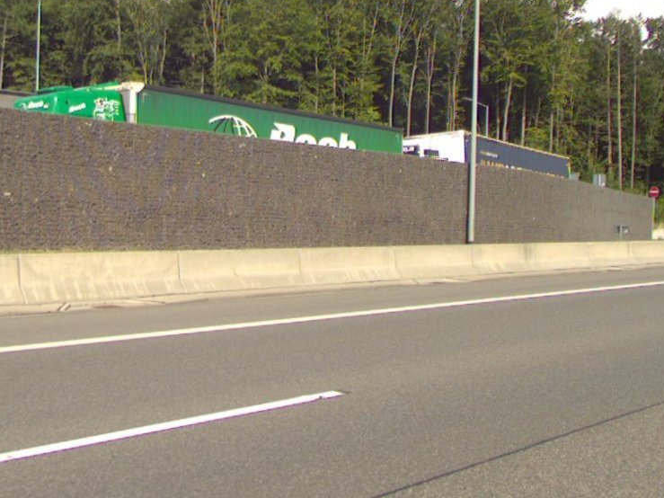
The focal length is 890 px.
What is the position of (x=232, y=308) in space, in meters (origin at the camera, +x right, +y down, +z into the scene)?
(-1.60, 0.92, 14.36)

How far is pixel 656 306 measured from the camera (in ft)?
54.6

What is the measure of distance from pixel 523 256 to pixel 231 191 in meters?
8.90

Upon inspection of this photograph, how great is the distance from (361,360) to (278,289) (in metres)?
8.06

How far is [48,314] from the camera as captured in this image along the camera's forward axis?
41.9ft

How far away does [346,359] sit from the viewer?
951 cm

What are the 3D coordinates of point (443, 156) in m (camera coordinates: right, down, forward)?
(3.50, -2.91, 30.46)

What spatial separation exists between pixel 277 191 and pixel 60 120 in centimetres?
723

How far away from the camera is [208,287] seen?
16.8 m

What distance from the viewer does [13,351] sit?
9165mm

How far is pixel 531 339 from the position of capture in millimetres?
11817

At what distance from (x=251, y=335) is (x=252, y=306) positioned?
3656 mm

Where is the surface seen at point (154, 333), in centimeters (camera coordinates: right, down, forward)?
(-224, 103, 1113)

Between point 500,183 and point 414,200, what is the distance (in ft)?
17.7

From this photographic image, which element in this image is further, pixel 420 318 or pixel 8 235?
pixel 8 235

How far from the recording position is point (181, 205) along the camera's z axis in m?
21.4

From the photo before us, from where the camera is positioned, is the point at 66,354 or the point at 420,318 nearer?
the point at 66,354

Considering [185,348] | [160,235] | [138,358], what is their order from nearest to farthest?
[138,358] < [185,348] < [160,235]

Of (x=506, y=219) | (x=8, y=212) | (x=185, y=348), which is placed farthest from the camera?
(x=506, y=219)

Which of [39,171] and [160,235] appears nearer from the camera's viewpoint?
[39,171]

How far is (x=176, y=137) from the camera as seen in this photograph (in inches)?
836

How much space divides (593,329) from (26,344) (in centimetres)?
758

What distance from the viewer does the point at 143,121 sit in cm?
2488
